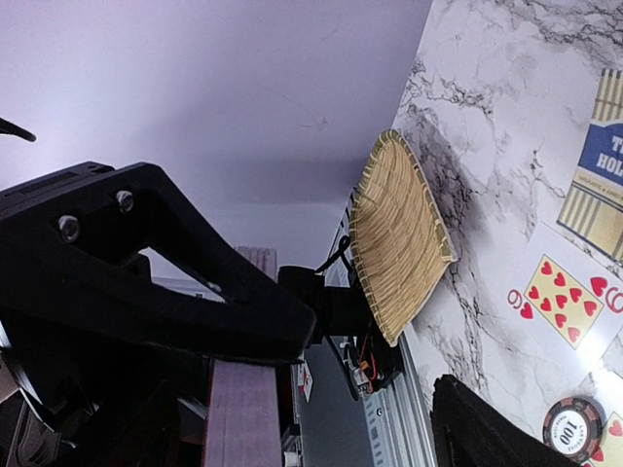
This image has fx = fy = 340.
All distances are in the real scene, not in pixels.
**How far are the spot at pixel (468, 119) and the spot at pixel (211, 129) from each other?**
approximately 35.2 centimeters

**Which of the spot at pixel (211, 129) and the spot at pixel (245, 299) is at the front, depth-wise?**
the spot at pixel (245, 299)

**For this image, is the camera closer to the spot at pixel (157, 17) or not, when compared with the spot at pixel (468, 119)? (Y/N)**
N

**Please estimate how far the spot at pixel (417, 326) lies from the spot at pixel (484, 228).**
approximately 12.6 centimeters

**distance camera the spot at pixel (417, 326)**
approximately 31.1 centimeters

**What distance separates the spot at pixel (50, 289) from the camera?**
approximately 5.7 centimeters

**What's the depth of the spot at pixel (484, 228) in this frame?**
approximately 23.4 centimeters

